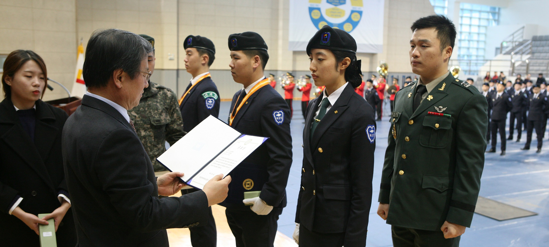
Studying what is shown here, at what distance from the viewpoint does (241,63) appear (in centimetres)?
251

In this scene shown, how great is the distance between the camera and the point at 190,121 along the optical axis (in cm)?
316

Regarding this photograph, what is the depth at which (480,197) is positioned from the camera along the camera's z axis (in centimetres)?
482

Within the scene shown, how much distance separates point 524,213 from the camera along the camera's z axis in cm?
426

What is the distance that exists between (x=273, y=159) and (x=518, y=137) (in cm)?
1008

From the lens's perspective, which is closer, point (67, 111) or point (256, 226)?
point (256, 226)

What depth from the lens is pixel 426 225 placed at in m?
1.87

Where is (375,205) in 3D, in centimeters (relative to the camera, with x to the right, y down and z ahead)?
(116, 95, 441)

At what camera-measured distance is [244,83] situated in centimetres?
256

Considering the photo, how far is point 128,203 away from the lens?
1.11 meters

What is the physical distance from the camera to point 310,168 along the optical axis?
195 cm

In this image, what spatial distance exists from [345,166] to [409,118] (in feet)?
1.48

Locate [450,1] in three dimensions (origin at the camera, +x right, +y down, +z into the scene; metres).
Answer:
(10.95, -7.59, 23.81)

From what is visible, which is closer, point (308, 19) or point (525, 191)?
point (525, 191)

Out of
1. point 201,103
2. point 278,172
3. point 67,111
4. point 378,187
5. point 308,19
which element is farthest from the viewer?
point 308,19

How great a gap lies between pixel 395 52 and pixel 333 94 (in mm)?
20949

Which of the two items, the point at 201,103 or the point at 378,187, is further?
the point at 378,187

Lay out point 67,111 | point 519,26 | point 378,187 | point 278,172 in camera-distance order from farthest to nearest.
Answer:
1. point 519,26
2. point 378,187
3. point 67,111
4. point 278,172

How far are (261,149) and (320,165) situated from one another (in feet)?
1.74

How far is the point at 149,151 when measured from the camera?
8.61 feet

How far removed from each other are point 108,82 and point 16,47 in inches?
392

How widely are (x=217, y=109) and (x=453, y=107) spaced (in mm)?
1822

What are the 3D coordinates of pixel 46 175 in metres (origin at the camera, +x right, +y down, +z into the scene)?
(-1.18, 0.27, 1.98)
